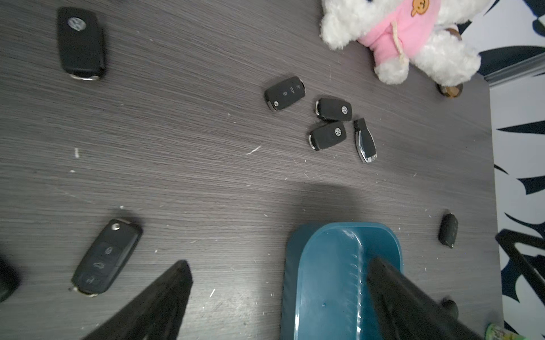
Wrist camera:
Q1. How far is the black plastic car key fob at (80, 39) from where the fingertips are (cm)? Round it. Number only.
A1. 28

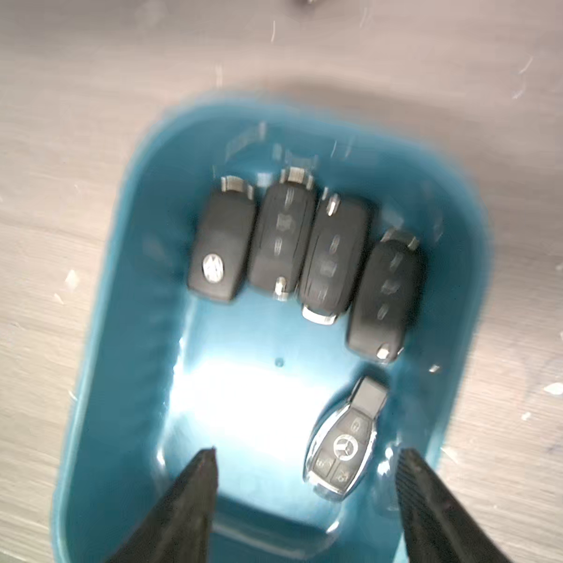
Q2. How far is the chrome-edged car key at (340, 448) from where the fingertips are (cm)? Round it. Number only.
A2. 10

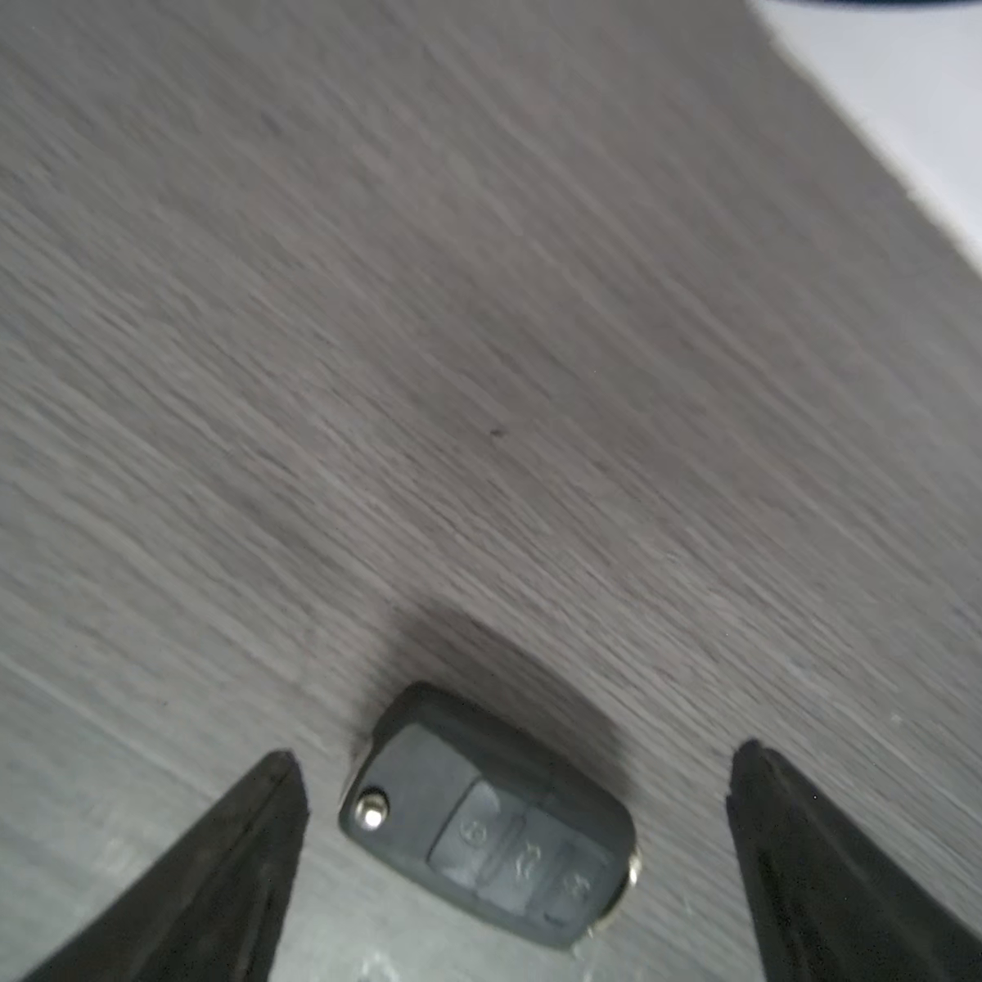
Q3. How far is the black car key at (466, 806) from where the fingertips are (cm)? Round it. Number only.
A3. 2

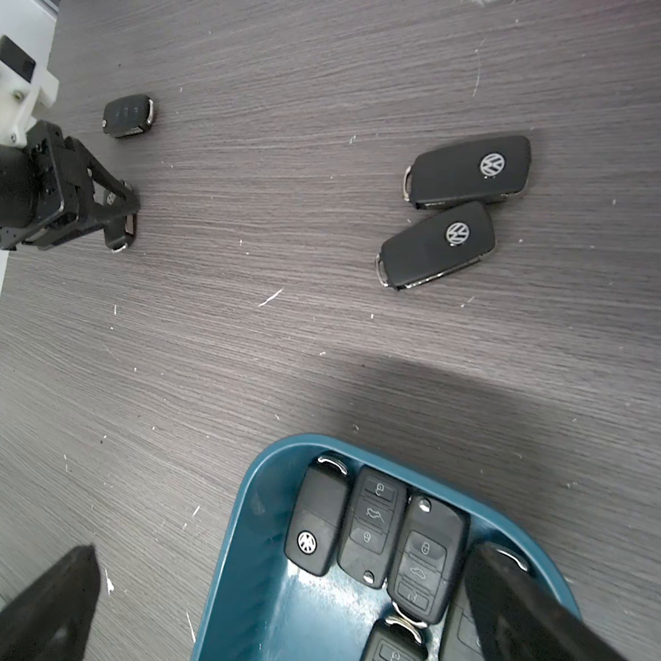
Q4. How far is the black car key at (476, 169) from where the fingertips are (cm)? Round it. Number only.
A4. 22

